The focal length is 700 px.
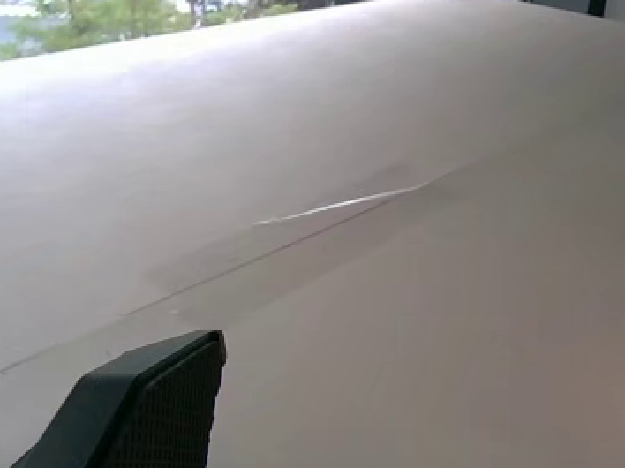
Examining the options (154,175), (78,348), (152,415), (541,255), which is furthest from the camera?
(154,175)

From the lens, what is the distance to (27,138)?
0.476 m

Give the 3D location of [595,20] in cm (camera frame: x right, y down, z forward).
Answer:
(33.3, -25.3, 80.8)

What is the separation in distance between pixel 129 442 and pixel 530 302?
0.786 feet

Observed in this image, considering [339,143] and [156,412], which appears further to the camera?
[339,143]

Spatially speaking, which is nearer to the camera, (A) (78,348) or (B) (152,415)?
(B) (152,415)

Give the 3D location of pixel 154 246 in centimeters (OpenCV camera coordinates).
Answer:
(-7.4, 0.6, 34.2)

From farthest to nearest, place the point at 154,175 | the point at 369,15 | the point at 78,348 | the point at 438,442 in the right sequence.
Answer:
the point at 369,15 → the point at 154,175 → the point at 78,348 → the point at 438,442

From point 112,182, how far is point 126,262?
0.094m

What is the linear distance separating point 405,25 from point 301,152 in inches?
14.99

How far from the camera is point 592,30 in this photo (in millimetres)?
757

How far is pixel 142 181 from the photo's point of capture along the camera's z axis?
1.350 ft

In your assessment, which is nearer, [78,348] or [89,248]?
[78,348]

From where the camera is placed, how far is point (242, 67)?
61.5 centimetres

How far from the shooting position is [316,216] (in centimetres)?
36.4

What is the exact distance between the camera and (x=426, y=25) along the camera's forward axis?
765 mm

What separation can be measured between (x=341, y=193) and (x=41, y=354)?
0.178 m

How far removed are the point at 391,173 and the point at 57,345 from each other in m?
0.211

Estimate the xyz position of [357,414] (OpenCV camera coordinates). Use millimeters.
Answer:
(15, 61, 232)

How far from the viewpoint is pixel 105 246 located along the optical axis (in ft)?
1.129

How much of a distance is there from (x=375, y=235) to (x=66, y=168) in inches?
7.74

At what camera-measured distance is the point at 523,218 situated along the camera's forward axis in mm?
355

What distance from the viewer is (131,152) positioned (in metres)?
0.450
